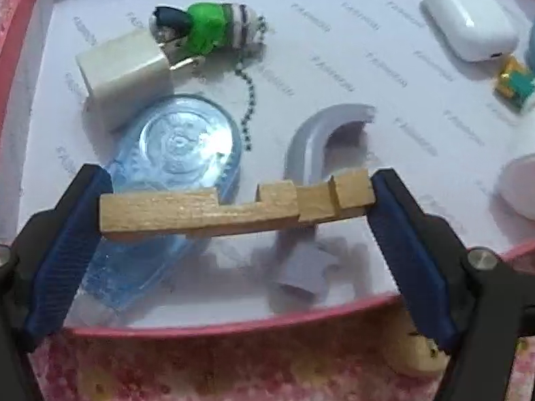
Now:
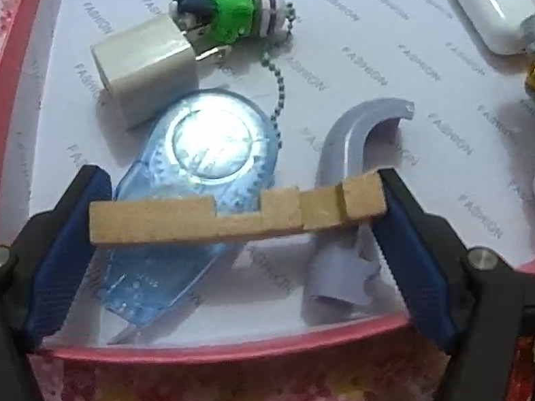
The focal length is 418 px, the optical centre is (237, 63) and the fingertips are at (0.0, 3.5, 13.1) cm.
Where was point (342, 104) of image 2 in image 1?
[309, 109]
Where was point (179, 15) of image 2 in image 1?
[157, 29]
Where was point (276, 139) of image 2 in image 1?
[243, 142]
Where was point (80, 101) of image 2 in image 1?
[67, 107]
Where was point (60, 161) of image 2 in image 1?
[49, 161]
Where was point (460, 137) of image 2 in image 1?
[425, 139]
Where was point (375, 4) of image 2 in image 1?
[346, 15]
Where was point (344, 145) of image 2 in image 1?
[305, 147]
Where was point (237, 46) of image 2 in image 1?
[212, 56]
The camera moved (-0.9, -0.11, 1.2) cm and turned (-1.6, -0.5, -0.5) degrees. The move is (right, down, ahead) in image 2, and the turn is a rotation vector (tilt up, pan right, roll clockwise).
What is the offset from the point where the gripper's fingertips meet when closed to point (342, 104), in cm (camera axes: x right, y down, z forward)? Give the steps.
Match in image 1: (309, 109)
Lens distortion: small
Without the rotation = (309, 109) rotated by (1.6, 0.5, 0.5) degrees = (312, 98)
Disparity in x = 312 − 342 = -30 px
Pixels from centre = 312 − 237 = 75 px
Depth = (focal length × move right − pixels from centre × move ahead) ÷ disparity = (418 × (-0.9) − 75 × 1.2) ÷ (-30) = (-376.2 − 90) ÷ (-30) = -466.2 ÷ (-30) = 15.5 cm
Right of the camera = (x − centre x) × depth ÷ focal length = (342 − 237) × 15.5 ÷ 418 = 3.9 cm
Down from the camera = (y − centre y) × depth ÷ focal length = (104 − 63) × 15.5 ÷ 418 = 1.5 cm
From the fingertips = (right, down, depth) − fingertips = (3.9, 1.5, 15.5) − (0.0, 3.5, 13.1) = (3.9, -2.0, 2.4) cm
Between the fingers? no
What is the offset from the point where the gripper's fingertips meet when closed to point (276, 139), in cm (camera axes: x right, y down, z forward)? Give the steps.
Match in image 1: (243, 142)
Lens distortion: small
Without the rotation = (243, 142) rotated by (1.6, 0.5, 0.5) degrees = (246, 130)
Disparity in x = 246 − 276 = -30 px
Pixels from centre = 246 − 237 = 9 px
Depth = (focal length × move right − pixels from centre × move ahead) ÷ disparity = (418 × (-0.9) − 9 × 1.2) ÷ (-30) = (-376.2 − 10.8) ÷ (-30) = -387 ÷ (-30) = 12.9 cm
Right of the camera = (x − centre x) × depth ÷ focal length = (276 − 237) × 12.9 ÷ 418 = 1.2 cm
Down from the camera = (y − centre y) × depth ÷ focal length = (139 − 63) × 12.9 ÷ 418 = 2.3 cm
From the fingertips = (right, down, depth) − fingertips = (1.2, 2.3, 12.9) − (0.0, 3.5, 13.1) = (1.2, -1.2, -0.2) cm
Between the fingers? maybe
